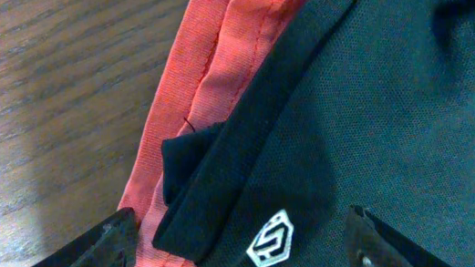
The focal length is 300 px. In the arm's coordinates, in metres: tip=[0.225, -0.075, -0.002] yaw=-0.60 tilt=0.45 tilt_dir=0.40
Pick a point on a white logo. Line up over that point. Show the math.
White logo: at (273, 240)
Spot straight below the gripper: (238, 230)
Error right in the image ≈ 0.013 m
Error up in the image ≈ -0.005 m
Image right, in the arm's axes = (cos(yaw), sin(yaw)) = (cos(-0.60), sin(-0.60)) = (0.825, -0.565)
Image up, in the arm's axes = (-sin(yaw), cos(yaw)) = (0.565, 0.825)
Move = error right × image right + error up × image up = 0.013 × (0.825, -0.565) + (-0.005) × (0.565, 0.825) = (0.008, -0.011) m
Target = tip + move = (0.225, -0.075) + (0.008, -0.011) = (0.233, -0.086) m
Length of the move = √(0.008² + (-0.011)²) = 0.014 m
Already lined up (within 0.02 m)? 0.014 < 0.02, so yes
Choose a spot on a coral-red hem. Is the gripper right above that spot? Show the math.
Coral-red hem: at (215, 79)
Spot straight below the gripper: (238, 230)
Error right in the image ≈ -0.006 m
Error up in the image ≈ 0.049 m
Image right, in the arm's axes = (cos(yaw), sin(yaw)) = (cos(-0.60), sin(-0.60)) = (0.825, -0.565)
Image up, in the arm's axes = (-sin(yaw), cos(yaw)) = (0.565, 0.825)
Move = error right × image right + error up × image up = -0.006 × (0.825, -0.565) + 0.049 × (0.565, 0.825) = (0.023, 0.044) m
Target = tip + move = (0.225, -0.075) + (0.023, 0.044) = (0.248, -0.031) m
Length of the move = √(0.023² + 0.044²) = 0.050 m
Lined up (within 0.02 m)? 0.050 ≥ 0.02, so no
